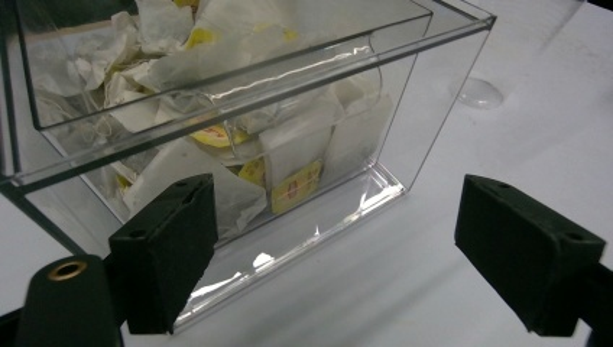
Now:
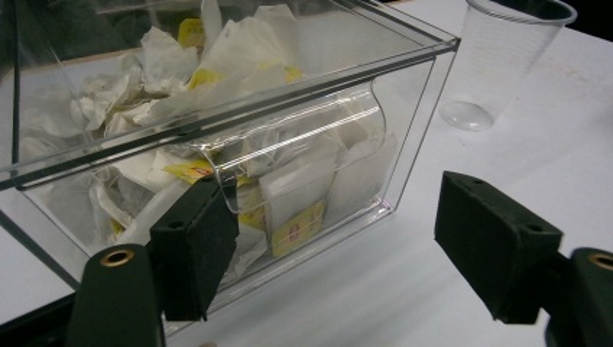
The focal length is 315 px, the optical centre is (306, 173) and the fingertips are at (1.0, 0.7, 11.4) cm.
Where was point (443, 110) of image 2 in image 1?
[452, 87]
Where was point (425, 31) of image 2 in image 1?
[456, 6]
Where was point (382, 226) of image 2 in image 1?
[395, 207]
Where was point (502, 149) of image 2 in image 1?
[512, 128]
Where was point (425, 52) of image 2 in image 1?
[461, 32]
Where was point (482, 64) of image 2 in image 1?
[495, 38]
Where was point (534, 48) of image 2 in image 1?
[552, 23]
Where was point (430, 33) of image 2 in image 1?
[462, 10]
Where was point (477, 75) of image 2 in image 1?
[489, 51]
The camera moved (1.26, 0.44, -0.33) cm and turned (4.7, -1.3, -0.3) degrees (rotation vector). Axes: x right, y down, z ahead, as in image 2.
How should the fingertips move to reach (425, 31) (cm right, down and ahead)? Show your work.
In image 1: (456, 6)
Lens distortion: small
Corrected for the turn = (456, 6) rotated by (-4.7, 1.3, 0.3) degrees = (460, 37)
Shift in x = 460 − 425 = 35 px
Pixels from centre = 460 − 306 = 154 px
Depth = (focal length × move right − pixels from centre × move ahead) / shift = (315 × 1.26 − 154 × (-0.33)) / 35 = (396.9 − (-50.82)) / 35 = 447.72 / 35 = 12.8 cm
Right of the camera = (x − centre x) × depth / focal length = (425 − 306) × 12.8 / 315 = 4.8 cm
Down from the camera = (y − centre y) × depth / focal length = (31 − 173) × 12.8 / 315 = -5.8 cm
Offset = (right, down, depth) − fingertips = (4.8, -5.8, 12.8) − (1.0, 0.7, 11.4) = (3.8, -6.5, 1.4) cm
Would the fingertips close on that exact spot? no
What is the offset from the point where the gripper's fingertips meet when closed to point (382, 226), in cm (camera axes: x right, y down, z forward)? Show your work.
In image 1: (395, 207)
Lens distortion: small
Corrected for the turn = (395, 207) rotated by (-4.7, 1.3, 0.3) degrees = (404, 234)
Shift in x = 404 − 382 = 22 px
Pixels from centre = 404 − 306 = 98 px
Depth = (focal length × move right − pixels from centre × move ahead) / shift = (315 × 1.26 − 98 × (-0.33)) / 22 = (396.9 − (-32.34)) / 22 = 429.24 / 22 = 19.5 cm
Right of the camera = (x − centre x) × depth / focal length = (382 − 306) × 19.5 / 315 = 4.7 cm
Down from the camera = (y − centre y) × depth / focal length = (226 − 173) × 19.5 / 315 = 3.3 cm
Offset = (right, down, depth) − fingertips = (4.7, 3.3, 19.5) − (1.0, 0.7, 11.4) = (3.7, 2.6, 8.1) cm
Would the fingertips close on that exact spot? no
